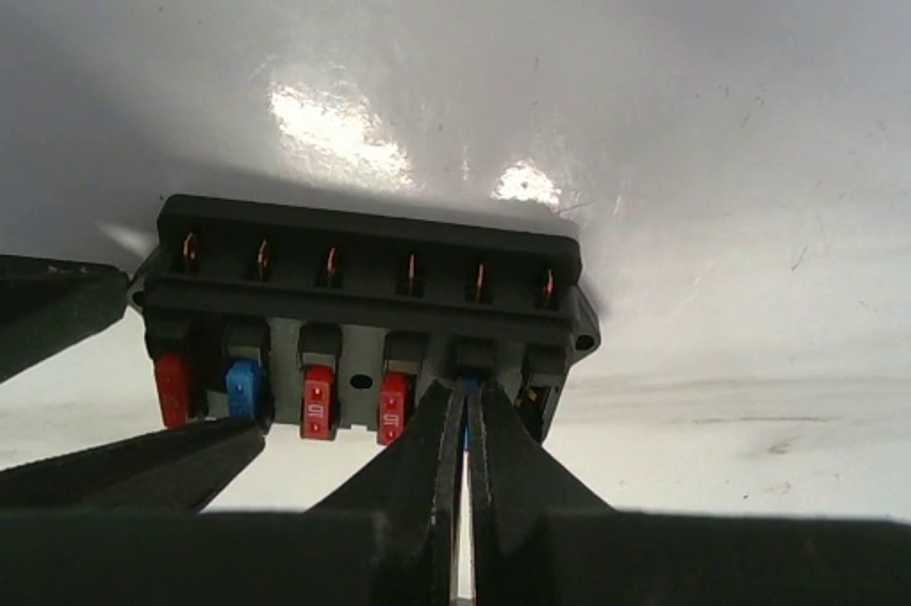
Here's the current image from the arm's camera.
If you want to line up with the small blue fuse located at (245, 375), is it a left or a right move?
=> Looks like left.
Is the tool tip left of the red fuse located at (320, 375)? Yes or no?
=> No
